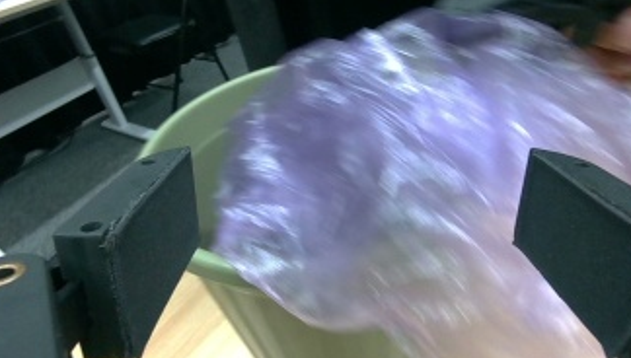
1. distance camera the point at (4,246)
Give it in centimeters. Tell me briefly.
The point at (4,246) appears at a camera distance of 151.7 centimeters.
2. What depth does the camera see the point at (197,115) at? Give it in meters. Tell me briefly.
Looking through the camera, the point at (197,115) is about 0.308 meters away.
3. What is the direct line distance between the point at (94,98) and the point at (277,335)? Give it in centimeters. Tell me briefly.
The distance from the point at (94,98) to the point at (277,335) is 223.9 centimeters.
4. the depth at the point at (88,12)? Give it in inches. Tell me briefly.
The camera is separated from the point at (88,12) by 76.4 inches.
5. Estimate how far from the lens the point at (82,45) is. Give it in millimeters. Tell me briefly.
The point at (82,45) sits 1808 millimeters from the camera.
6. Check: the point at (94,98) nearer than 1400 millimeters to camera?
Nope
